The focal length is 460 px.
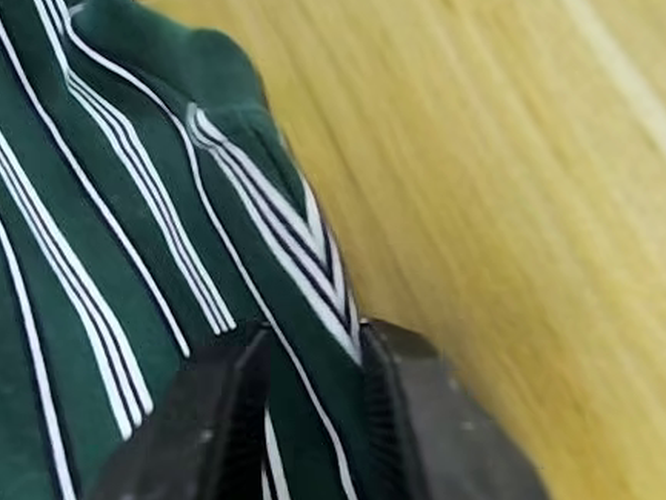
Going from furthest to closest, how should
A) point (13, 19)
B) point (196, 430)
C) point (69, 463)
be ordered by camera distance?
1. point (13, 19)
2. point (69, 463)
3. point (196, 430)

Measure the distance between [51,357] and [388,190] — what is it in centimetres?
9.5

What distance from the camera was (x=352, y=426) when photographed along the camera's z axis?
0.097 metres

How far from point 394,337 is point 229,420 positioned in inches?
1.28

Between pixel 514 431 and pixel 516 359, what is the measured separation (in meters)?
0.015

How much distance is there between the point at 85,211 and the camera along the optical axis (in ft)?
0.398

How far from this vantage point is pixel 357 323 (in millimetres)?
101

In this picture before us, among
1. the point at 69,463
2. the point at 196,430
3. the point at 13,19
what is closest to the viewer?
the point at 196,430

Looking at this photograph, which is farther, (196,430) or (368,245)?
(368,245)

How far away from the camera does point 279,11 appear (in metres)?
0.143

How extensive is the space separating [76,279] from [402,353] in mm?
89

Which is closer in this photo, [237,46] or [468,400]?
[468,400]

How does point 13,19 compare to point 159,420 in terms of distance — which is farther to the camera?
point 13,19

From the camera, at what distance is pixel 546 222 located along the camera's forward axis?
10.7cm

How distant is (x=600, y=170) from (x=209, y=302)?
0.092 m

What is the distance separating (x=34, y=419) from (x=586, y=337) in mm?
128

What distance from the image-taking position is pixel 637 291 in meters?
0.099

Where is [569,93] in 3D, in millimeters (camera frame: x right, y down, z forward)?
(53, -35, 111)

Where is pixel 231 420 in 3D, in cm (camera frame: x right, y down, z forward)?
(-1.4, 2.4, 6.3)

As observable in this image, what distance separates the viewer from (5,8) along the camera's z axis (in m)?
0.143

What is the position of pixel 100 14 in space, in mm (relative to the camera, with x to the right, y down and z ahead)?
(-68, -68, 136)

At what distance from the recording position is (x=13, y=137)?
132 millimetres

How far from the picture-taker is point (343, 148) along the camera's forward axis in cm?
12.6
